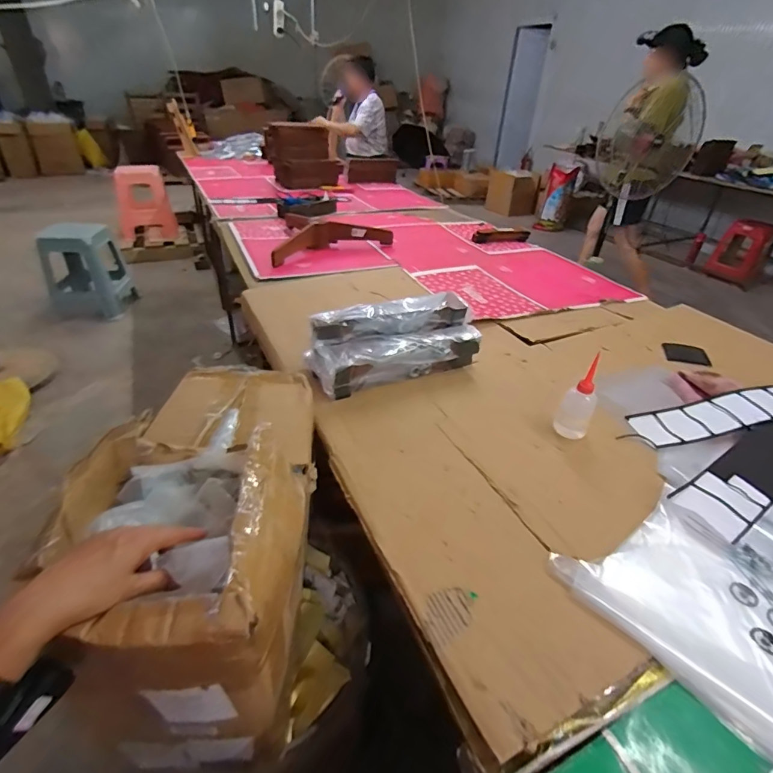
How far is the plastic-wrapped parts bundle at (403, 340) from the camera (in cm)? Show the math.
Opposite edges: (305, 362), (471, 318)
Physical size ~ 37.6 cm
Size in pixels = sqrt((471 - 305)**2 + (362 - 318)**2) = 172 px
Focal length ~ 440 px
Depth = focal length * physical size / size in pixels = 440 * 37.6 / 172 = 96.2 cm
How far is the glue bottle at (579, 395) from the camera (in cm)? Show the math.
Opposite edges: (599, 351), (568, 439)
Physical size ~ 17.3 cm
Size in pixels = sqrt((599 - 568)**2 + (439 - 351)**2) = 93 px
Depth = focal length * physical size / size in pixels = 440 * 17.3 / 93 = 81.8 cm
